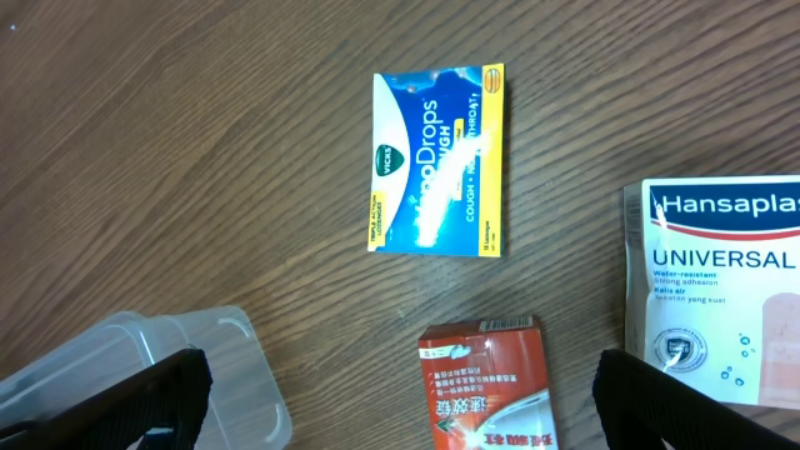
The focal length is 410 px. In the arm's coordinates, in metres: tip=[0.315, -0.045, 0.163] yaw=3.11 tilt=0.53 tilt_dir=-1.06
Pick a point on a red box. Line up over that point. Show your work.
Red box: pixel (481, 356)
Where the gripper would land: (475, 281)
Gap right in the image ≈ 0.006 m
Gap up in the image ≈ -0.038 m
Image right, in the arm's axes = (cos(yaw), sin(yaw)) = (cos(3.11), sin(3.11)) = (-1.000, 0.032)
Image up, in the arm's axes = (-sin(yaw), cos(yaw)) = (-0.032, -1.000)
Move = gap right × image right + gap up × image up = 0.006 × (-1.000, 0.032) + (-0.038) × (-0.032, -1.000) = (-0.005, 0.038) m
New position = tip + move = (0.315, -0.045) + (-0.005, 0.038) = (0.310, -0.007) m
Length of the move = √((-0.005)² + 0.038²) = 0.038 m
Lined up to begin with (within 0.02 m)? 0.038 ≥ 0.02, so no
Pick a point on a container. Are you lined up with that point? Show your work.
Container: pixel (156, 335)
Where the gripper would land: (475, 281)
Gap right in the image ≈ -0.163 m
Gap up in the image ≈ -0.025 m
Image right, in the arm's axes = (cos(yaw), sin(yaw)) = (cos(3.11), sin(3.11)) = (-1.000, 0.032)
Image up, in the arm's axes = (-sin(yaw), cos(yaw)) = (-0.032, -1.000)
Move = gap right × image right + gap up × image up = -0.163 × (-1.000, 0.032) + (-0.025) × (-0.032, -1.000) = (0.164, 0.020) m
New position = tip + move = (0.315, -0.045) + (0.164, 0.020) = (0.479, -0.025) m
Length of the move = √(0.164² + 0.020²) = 0.165 m
Lined up (within 0.02 m)? 0.165 ≥ 0.02, so no
